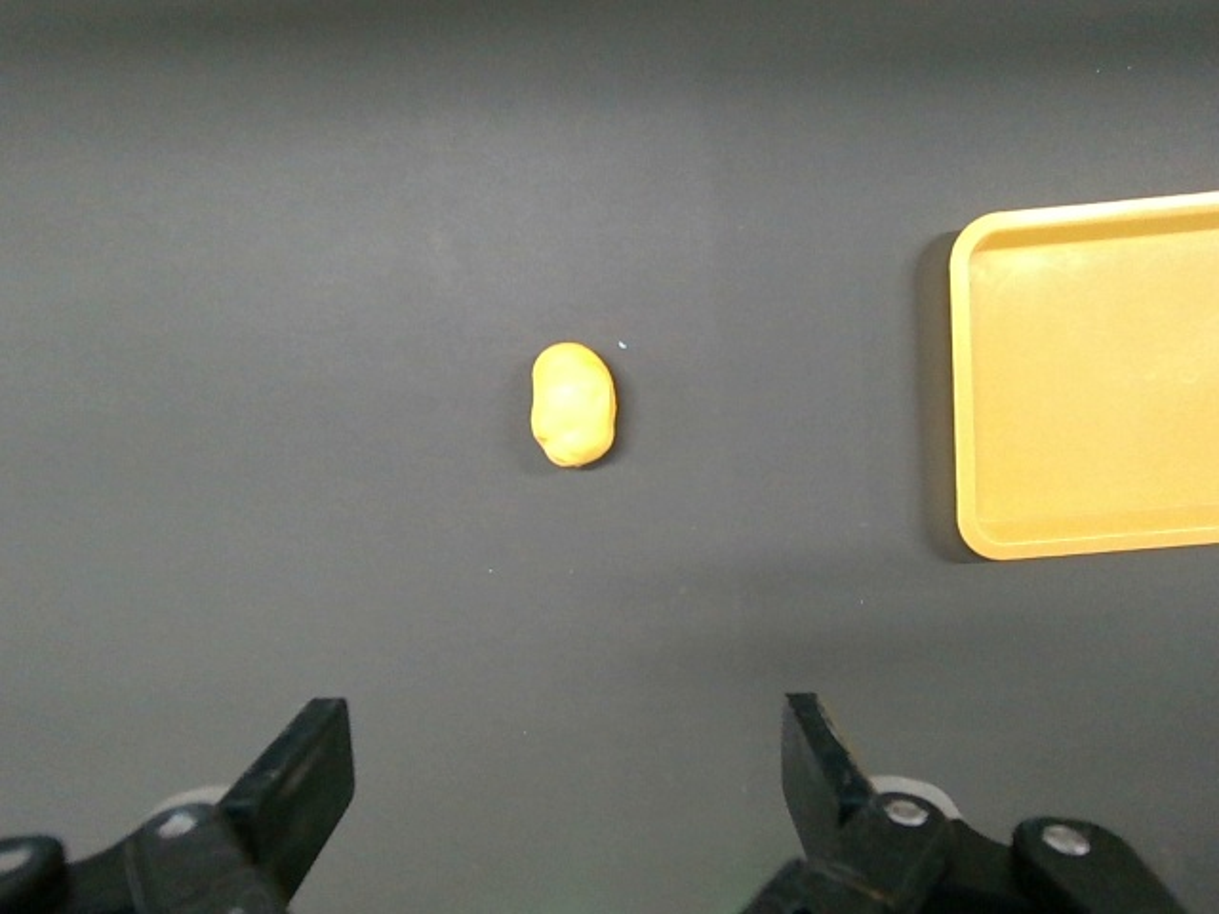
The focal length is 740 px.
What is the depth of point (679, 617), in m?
0.615
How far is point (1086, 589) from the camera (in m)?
0.601
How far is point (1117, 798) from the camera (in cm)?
62.4
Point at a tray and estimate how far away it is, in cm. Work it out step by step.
Position in the image: (1086, 305)
Edges: (1083, 206), (1093, 551)
Size in pixels = √((1093 − 1083)² + (551 − 206)²) = 345 px
Real size ≈ 26.2 cm
Distance = focal length × real size ÷ size in pixels = 740 × 26.2 ÷ 345 = 56.2 cm
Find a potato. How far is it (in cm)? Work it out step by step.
Position in the image: (574, 381)
Edges: (574, 343), (574, 465)
Size in pixels = 465 − 343 = 122 px
Real size ≈ 9.3 cm
Distance = focal length × real size ÷ size in pixels = 740 × 9.3 ÷ 122 = 56.4 cm
